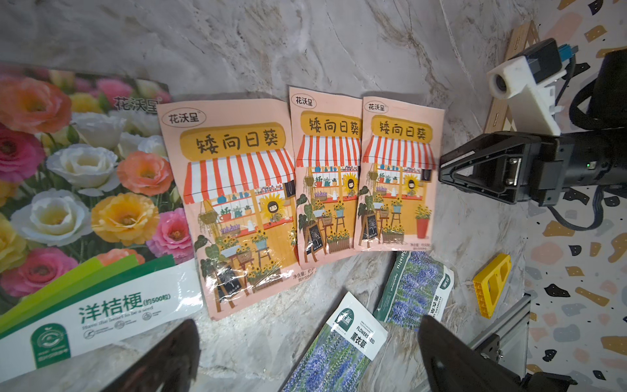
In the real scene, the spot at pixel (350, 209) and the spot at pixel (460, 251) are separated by 28 cm, point to point.
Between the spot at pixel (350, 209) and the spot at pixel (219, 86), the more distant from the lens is the spot at pixel (350, 209).
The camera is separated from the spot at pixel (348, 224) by 26 cm.
